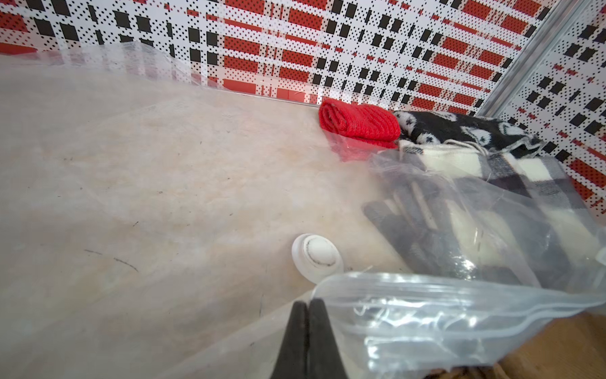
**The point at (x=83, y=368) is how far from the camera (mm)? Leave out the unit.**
141

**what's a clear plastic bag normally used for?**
Storing and protecting things.

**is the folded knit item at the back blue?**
No, it's red.

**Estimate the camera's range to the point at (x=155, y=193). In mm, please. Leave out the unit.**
240

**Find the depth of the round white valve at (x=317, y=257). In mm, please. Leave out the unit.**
231

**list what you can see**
Clear plastic bag, round white cap, red knit item, black-and-white fabrics, patterned panels, dark gripper tip.

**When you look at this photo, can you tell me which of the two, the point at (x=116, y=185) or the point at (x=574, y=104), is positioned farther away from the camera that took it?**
point at (x=574, y=104)

